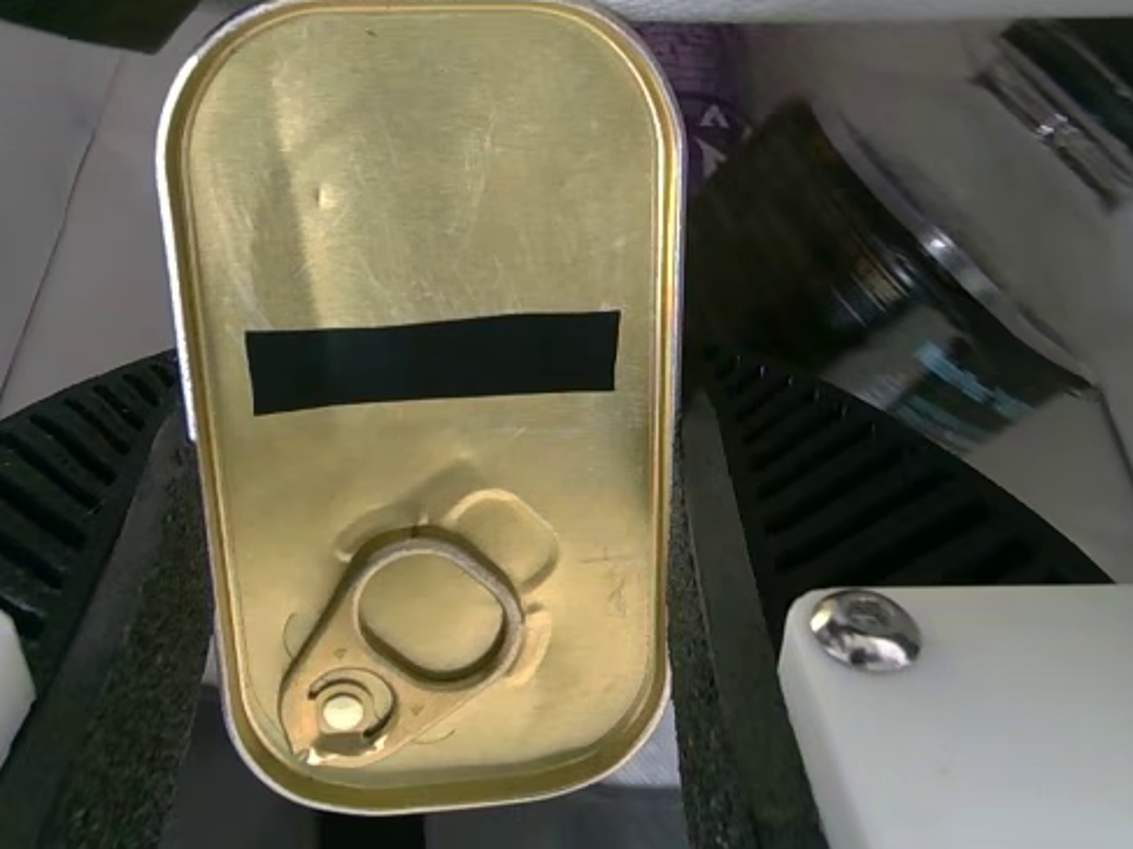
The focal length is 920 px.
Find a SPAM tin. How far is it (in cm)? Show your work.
Location: (445, 208)
Edge pixels: (187, 404), (675, 404)
Apparent size = 675 − 187 = 488 px
Physical size ≈ 5.4 cm
Depth = focal length × physical size ÷ apparent size = 920 × 5.4 ÷ 488 = 10.2 cm
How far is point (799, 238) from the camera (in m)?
0.158
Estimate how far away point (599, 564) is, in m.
0.109
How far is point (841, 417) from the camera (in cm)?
9.7
